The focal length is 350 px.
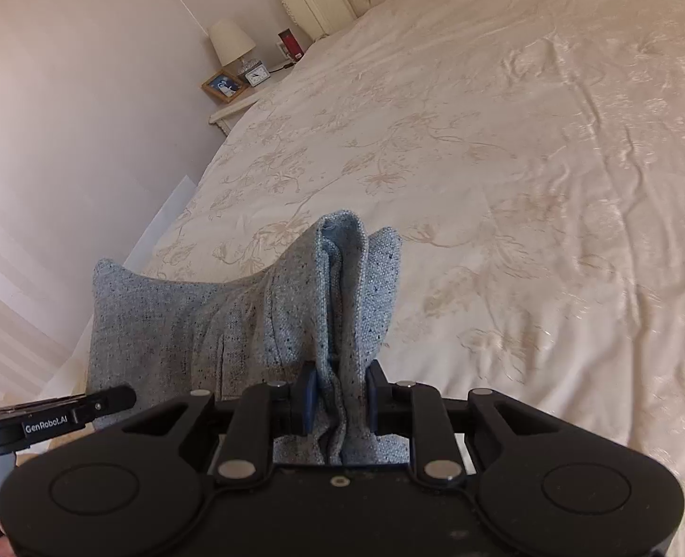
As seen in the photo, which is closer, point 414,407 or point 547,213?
point 414,407

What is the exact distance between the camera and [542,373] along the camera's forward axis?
25.4 cm

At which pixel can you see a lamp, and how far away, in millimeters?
(231, 44), 1560 millimeters

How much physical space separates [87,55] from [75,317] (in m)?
1.198

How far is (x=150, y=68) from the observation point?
1.375m

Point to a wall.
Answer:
(50, 161)

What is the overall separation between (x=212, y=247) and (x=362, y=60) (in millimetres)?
755

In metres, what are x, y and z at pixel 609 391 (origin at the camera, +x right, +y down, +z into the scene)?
(0.219, 0.090, 0.215)

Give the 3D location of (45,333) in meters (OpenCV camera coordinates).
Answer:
(-1.141, 0.196, 0.977)

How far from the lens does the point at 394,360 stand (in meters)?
0.328

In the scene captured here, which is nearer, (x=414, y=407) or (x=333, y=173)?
(x=414, y=407)

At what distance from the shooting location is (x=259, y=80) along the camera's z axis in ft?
5.308

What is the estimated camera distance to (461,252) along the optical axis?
36.3 centimetres

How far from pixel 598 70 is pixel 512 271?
52.9 cm

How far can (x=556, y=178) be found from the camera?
1.173 feet

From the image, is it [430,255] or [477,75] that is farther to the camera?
[477,75]

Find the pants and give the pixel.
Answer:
(238, 322)

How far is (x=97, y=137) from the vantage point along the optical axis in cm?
117.8

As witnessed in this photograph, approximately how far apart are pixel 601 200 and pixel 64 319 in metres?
1.591

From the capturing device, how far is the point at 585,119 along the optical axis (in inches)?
15.45
